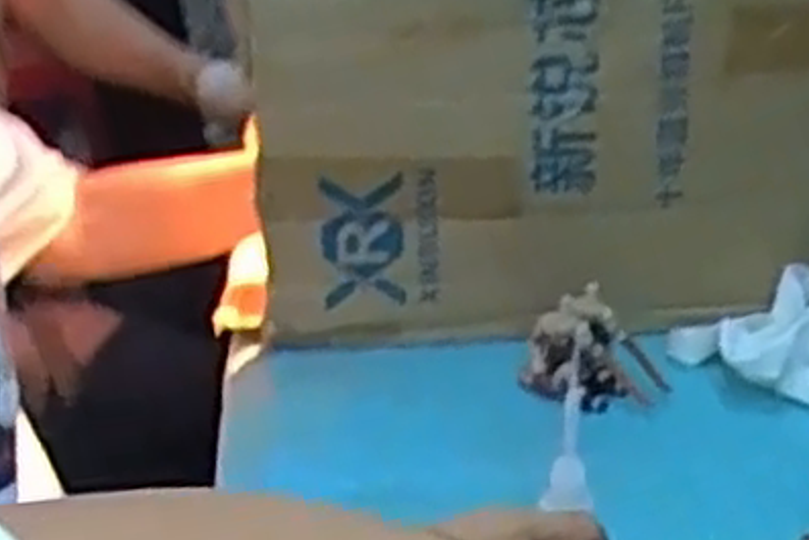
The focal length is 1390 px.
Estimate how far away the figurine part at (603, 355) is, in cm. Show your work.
Endpoints: (565, 295), (647, 407)
True size ≈ 8.2 cm
Size in pixels = √((647 - 565)² + (407 - 295)²) = 139 px
Depth = focal length · true size / size in pixels = 1390 · 8.2 / 139 = 82.0 cm
